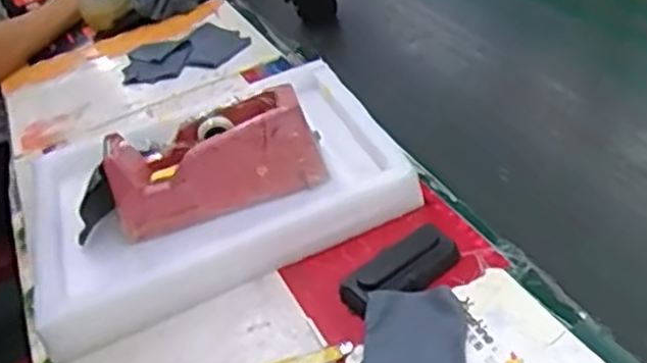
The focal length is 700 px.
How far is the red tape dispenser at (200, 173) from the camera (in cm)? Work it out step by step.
Endpoints: (110, 193), (311, 128)
Physical size ≈ 21.0 cm
Size in the image = √((311 − 110)² + (193 − 128)²) = 211 px
Depth = focal length × physical size / size in the image = 700 × 21.0 / 211 = 69.7 cm
